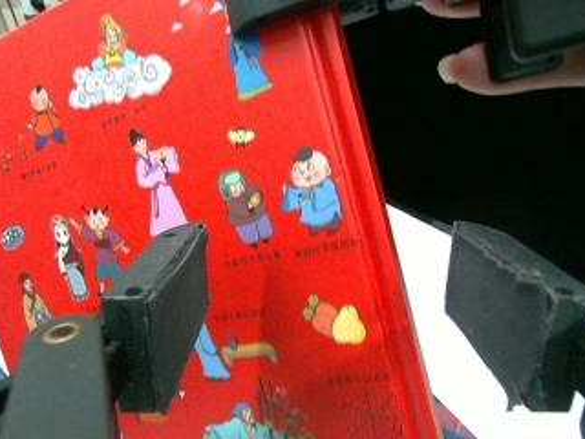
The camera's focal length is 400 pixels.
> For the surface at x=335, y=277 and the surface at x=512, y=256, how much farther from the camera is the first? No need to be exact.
37 millimetres
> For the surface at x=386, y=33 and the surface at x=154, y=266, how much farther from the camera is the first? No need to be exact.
923 millimetres
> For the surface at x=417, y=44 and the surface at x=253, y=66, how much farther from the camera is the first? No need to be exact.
815 millimetres
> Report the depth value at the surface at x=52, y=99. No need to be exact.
146 millimetres
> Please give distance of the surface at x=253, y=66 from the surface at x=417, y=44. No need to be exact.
946 millimetres
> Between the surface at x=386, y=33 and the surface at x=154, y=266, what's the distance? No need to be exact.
1073 millimetres
